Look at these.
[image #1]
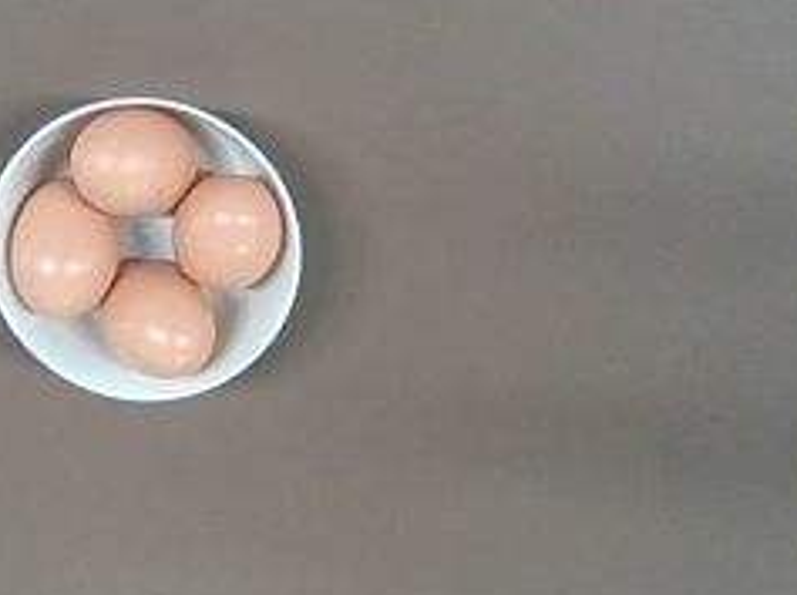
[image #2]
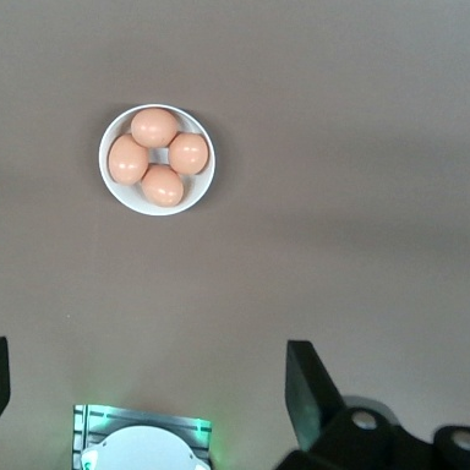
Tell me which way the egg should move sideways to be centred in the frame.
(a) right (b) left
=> a
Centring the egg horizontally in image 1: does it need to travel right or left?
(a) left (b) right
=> b
